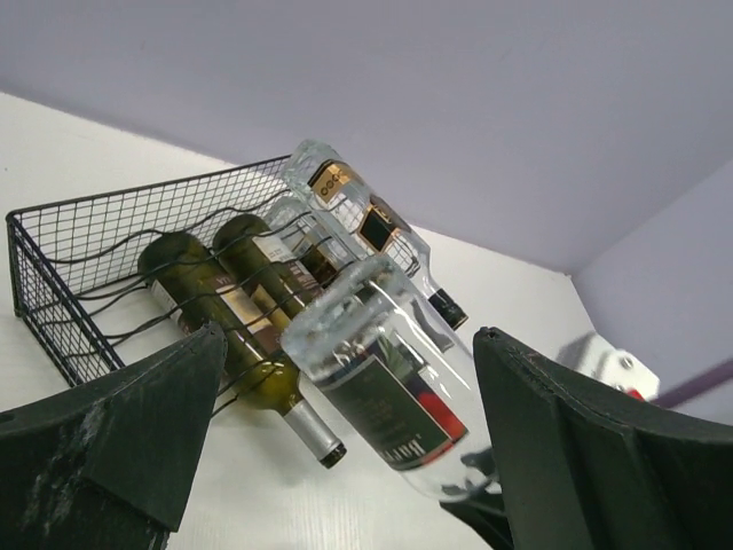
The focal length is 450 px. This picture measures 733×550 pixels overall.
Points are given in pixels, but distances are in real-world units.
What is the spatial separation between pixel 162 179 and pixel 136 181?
34 millimetres

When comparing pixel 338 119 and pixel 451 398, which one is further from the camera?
pixel 338 119

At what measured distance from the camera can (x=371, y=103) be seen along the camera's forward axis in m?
0.66

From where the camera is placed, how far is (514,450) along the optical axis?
11.1 cm

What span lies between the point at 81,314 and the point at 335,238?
277 mm

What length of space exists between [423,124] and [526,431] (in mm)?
659

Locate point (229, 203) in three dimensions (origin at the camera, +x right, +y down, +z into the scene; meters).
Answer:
(-0.202, -0.111, 0.647)

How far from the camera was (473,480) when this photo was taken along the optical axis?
0.913 ft

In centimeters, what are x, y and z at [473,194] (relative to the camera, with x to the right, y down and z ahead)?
(19.3, -16.0, 83.0)

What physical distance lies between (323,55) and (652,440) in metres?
0.63

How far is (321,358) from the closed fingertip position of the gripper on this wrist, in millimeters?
125

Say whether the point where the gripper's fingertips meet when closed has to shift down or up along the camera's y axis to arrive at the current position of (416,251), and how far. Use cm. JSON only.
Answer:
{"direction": "up", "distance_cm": 5.1}

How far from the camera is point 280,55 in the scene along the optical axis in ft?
1.93

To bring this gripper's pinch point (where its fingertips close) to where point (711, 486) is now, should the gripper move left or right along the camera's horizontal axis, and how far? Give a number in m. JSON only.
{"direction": "right", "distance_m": 0.045}

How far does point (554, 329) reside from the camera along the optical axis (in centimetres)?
89.3

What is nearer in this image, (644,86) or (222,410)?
(222,410)

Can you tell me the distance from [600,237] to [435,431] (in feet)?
2.89

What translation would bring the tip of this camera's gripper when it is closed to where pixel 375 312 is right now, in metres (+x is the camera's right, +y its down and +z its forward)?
(0.010, 0.000, 0.110)

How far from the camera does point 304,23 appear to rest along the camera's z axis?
559 millimetres

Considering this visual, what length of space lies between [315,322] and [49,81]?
0.56m

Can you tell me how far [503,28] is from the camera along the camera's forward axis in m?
0.60

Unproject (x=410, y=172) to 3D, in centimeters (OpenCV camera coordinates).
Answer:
(7.1, -18.5, 77.1)

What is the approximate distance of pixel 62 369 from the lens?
16.09 inches

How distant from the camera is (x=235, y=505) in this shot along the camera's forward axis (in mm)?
420

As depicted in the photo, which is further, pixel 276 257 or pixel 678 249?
pixel 678 249

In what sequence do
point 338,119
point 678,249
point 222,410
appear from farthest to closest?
1. point 678,249
2. point 338,119
3. point 222,410

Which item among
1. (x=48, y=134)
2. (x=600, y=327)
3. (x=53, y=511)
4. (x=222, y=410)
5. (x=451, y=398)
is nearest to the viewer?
(x=53, y=511)
